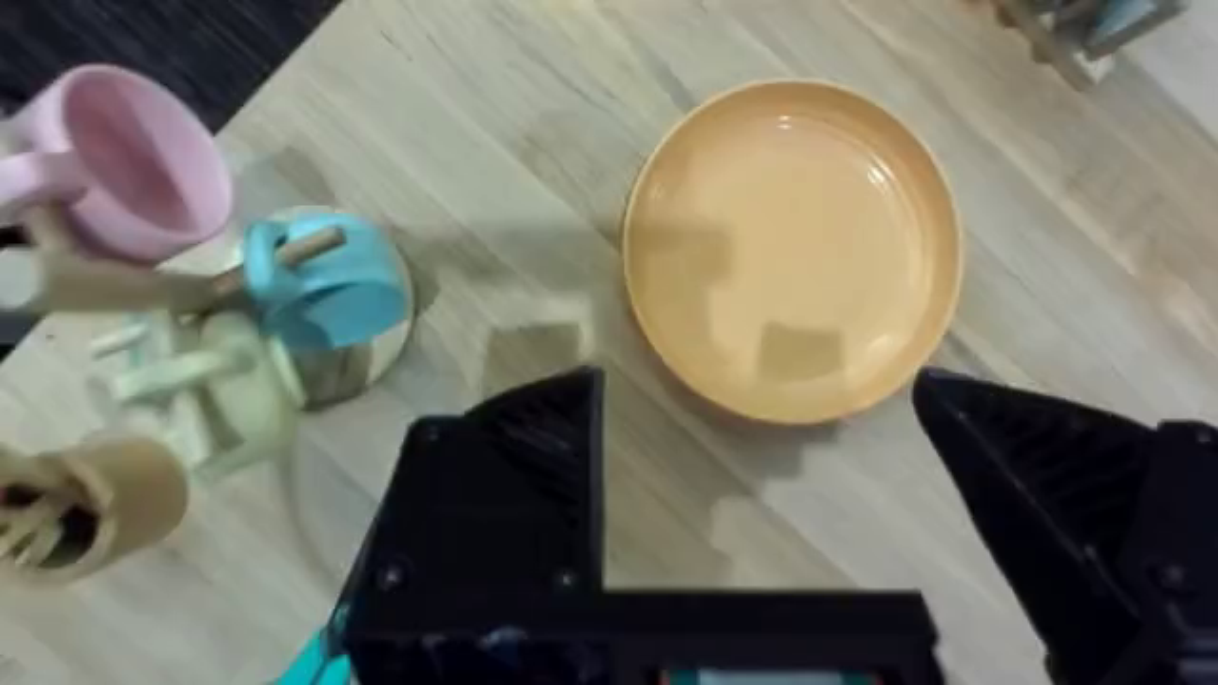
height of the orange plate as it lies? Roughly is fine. about 15 millimetres
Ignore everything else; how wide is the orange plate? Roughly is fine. about 175 millimetres
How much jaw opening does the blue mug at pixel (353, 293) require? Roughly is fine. about 57 millimetres
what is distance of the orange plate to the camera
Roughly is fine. about 378 millimetres
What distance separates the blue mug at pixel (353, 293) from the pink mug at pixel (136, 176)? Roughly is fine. about 86 millimetres
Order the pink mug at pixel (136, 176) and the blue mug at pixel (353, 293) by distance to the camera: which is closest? the pink mug
